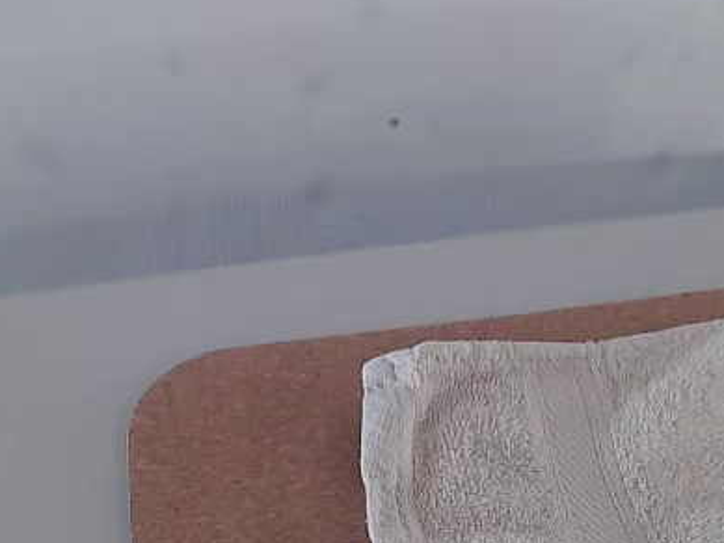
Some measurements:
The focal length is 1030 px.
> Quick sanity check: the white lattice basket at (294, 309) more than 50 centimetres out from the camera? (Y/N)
I can't see the white lattice basket here.
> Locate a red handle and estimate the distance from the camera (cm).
I can't answer that: there isn't a red handle in the photo.
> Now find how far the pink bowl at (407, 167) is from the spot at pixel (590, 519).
This image doesn't seem to have a pink bowl in it.
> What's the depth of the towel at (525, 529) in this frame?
About 32.2 centimetres from the camera.
